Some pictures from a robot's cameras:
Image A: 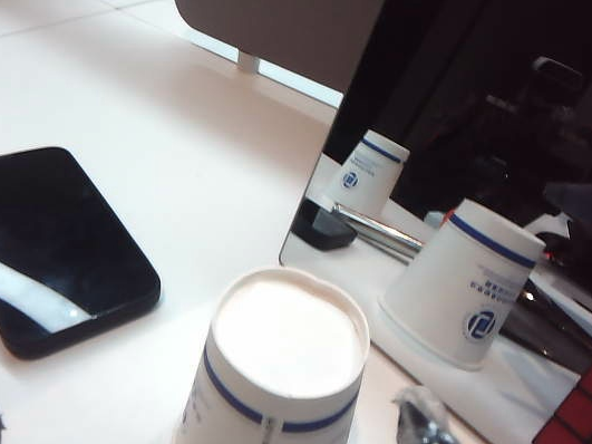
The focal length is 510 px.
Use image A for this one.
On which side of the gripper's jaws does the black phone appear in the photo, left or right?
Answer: left
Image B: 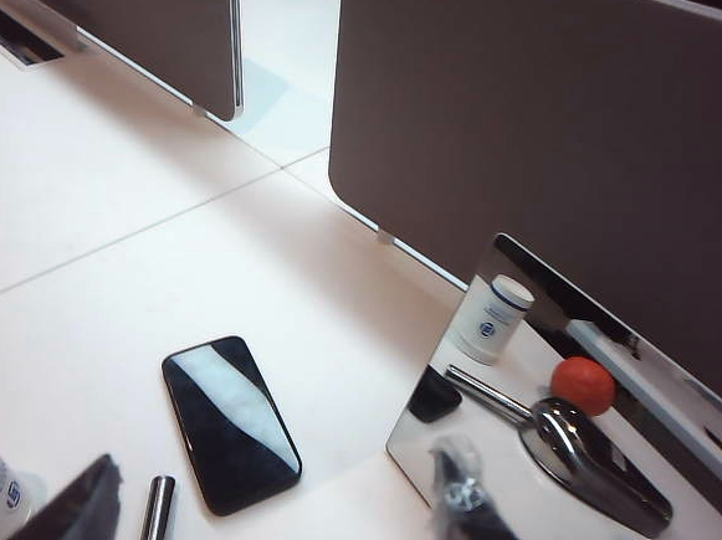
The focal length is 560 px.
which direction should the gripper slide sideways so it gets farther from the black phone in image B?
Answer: right
